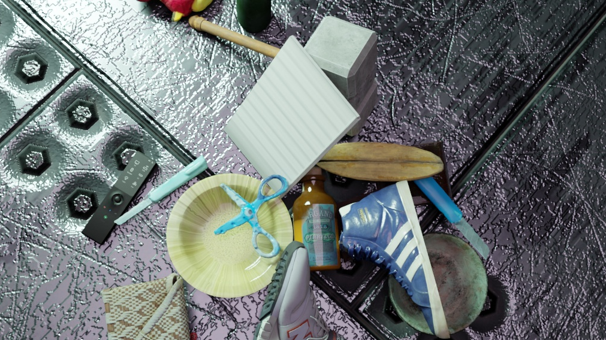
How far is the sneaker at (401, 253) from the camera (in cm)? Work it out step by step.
Edge pixels: (396, 182), (440, 337)
Actual size across the view ≈ 23.1 cm
Size in the image = √((440 - 396)² + (337 - 182)²) = 161 px
Focal length ≈ 550 px
Distance = focal length × actual size / size in the image = 550 × 23.1 / 161 = 78.9 cm
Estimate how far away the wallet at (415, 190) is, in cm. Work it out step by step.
Edge pixels: (377, 185), (450, 185)
Actual size across the view ≈ 11.7 cm
Size in the image = 450 - 377 = 73 px
Distance = focal length × actual size / size in the image = 550 × 11.7 / 73 = 88.2 cm
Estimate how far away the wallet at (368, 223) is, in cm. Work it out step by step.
Edge pixels: (392, 185), (369, 260)
Actual size across the view ≈ 12.2 cm
Size in the image = √((392 - 369)² + (260 - 185)²) = 78 px
Distance = focal length × actual size / size in the image = 550 × 12.2 / 78 = 86.0 cm
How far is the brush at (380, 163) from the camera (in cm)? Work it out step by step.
Edge pixels: (318, 162), (444, 167)
Actual size across the view ≈ 19.3 cm
Size in the image = √((444 - 318)² + (167 - 162)²) = 126 px
Distance = focal length × actual size / size in the image = 550 × 19.3 / 126 = 84.2 cm
